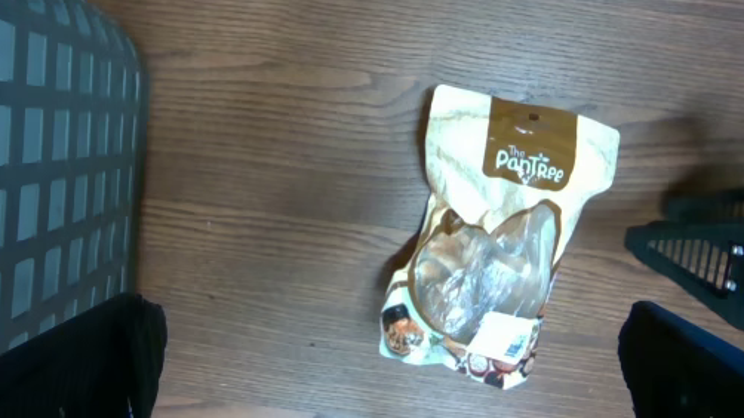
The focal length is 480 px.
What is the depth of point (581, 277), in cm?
40.1
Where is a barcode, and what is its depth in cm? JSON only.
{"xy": [513, 352], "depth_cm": 37.2}
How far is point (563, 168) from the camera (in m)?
0.36
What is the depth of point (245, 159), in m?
0.39
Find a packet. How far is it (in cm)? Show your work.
Location: (520, 157)
Edge pixels: (466, 373), (531, 105)
Apparent span = sqrt((531 - 466)**2 + (373 - 105)**2) = 276 px
True span ~ 21.2 cm
Depth = focal length * true span / apparent span = 480 * 21.2 / 276 = 36.9 cm
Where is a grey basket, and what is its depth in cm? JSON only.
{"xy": [30, 77], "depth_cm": 22.5}
